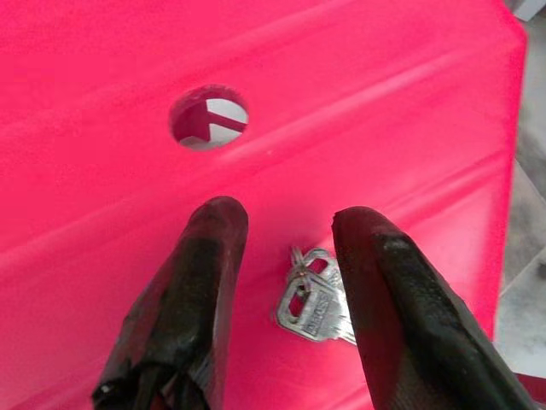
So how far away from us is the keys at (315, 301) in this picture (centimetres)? 10.8
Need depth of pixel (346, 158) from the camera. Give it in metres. 0.129
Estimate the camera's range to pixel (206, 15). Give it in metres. 0.137
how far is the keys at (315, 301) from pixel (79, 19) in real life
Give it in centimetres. 13.7
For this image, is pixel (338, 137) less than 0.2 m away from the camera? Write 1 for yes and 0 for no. 1
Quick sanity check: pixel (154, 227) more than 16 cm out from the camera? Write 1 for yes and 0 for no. 0
